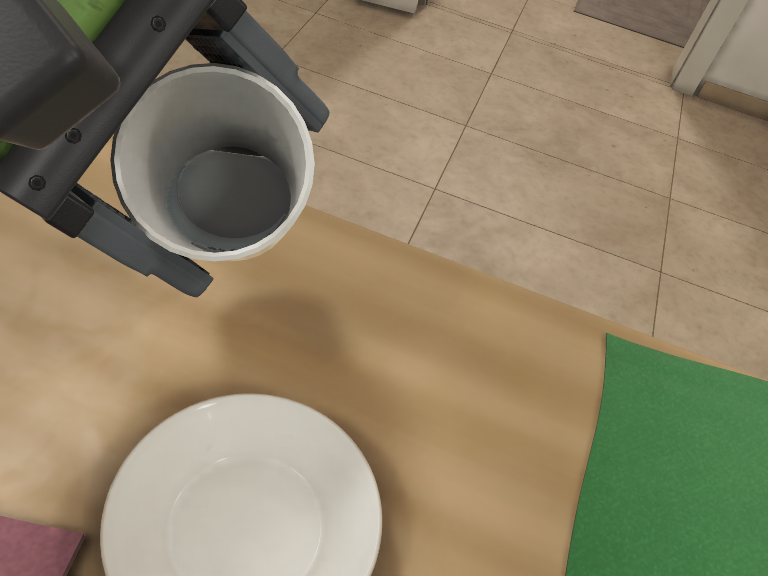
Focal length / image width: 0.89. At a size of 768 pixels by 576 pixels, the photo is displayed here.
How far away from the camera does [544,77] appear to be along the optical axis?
2.19m

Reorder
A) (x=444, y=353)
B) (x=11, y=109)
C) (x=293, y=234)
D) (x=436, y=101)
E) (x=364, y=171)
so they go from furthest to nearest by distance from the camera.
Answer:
1. (x=436, y=101)
2. (x=364, y=171)
3. (x=293, y=234)
4. (x=444, y=353)
5. (x=11, y=109)

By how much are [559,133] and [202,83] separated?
1893mm

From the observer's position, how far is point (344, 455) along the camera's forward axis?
11.80 inches

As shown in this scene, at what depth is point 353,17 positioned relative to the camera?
88.18 inches

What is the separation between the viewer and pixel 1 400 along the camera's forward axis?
0.31 m

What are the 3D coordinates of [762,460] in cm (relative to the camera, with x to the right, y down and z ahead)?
(19.6, 8.9, 35.6)

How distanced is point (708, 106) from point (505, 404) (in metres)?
2.22

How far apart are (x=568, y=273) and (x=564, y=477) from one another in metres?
1.38

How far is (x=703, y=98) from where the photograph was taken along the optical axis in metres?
2.26

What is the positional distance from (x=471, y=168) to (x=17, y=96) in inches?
69.99

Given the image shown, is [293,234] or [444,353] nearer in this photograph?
[444,353]

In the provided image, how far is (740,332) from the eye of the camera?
1626 mm

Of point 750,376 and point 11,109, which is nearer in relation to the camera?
point 11,109

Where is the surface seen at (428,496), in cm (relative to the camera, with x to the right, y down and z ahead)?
(2.0, 9.6, 31.6)

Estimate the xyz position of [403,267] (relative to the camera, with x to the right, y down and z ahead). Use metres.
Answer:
(0.011, -0.012, 0.403)

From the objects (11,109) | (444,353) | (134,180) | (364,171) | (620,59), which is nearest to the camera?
(11,109)

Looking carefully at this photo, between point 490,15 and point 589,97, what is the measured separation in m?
0.50

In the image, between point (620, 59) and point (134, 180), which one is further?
point (620, 59)

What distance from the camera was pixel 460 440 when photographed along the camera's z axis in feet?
1.11

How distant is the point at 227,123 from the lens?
0.30 metres

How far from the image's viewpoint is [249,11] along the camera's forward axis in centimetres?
216.6

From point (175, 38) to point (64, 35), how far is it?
0.328 feet
